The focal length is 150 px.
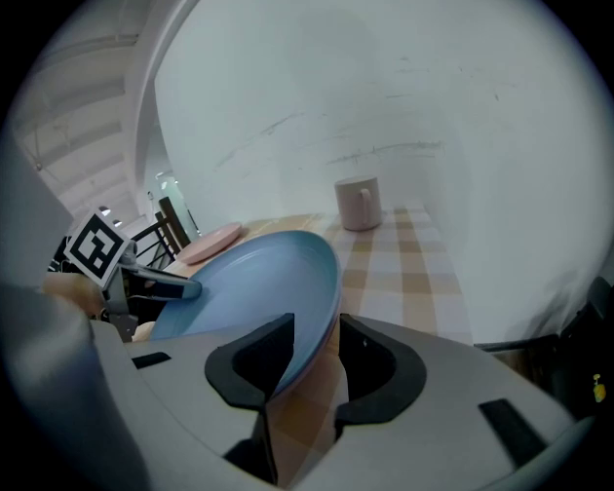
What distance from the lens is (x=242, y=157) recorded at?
1.538ft

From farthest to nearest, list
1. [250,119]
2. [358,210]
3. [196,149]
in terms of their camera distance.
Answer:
[196,149] → [250,119] → [358,210]

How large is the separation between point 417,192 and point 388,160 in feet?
0.332

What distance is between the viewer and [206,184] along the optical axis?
0.667m

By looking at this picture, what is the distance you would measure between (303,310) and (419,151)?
0.375 metres

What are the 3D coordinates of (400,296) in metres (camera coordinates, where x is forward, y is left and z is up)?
(0.129, -0.093, -0.052)

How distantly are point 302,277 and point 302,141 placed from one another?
1.200 ft

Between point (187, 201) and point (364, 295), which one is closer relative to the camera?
point (364, 295)

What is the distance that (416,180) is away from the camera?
270 mm

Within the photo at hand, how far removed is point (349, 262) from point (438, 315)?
0.408ft

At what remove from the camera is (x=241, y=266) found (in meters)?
0.220

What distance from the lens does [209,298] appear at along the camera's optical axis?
187 millimetres

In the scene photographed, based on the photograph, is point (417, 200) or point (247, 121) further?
point (247, 121)

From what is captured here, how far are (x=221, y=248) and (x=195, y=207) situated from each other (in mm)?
753

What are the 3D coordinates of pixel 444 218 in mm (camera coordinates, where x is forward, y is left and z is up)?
(271, -331, 64)

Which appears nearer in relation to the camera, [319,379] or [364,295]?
[319,379]

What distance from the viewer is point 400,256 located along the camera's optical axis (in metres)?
0.177

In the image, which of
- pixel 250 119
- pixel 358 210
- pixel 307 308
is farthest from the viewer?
pixel 250 119

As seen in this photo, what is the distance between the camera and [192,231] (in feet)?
12.570

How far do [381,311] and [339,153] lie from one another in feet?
1.157

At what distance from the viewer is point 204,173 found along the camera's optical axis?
0.631m

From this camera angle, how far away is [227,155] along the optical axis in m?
0.497

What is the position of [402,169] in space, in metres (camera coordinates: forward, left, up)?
(0.274, -0.216, 0.171)
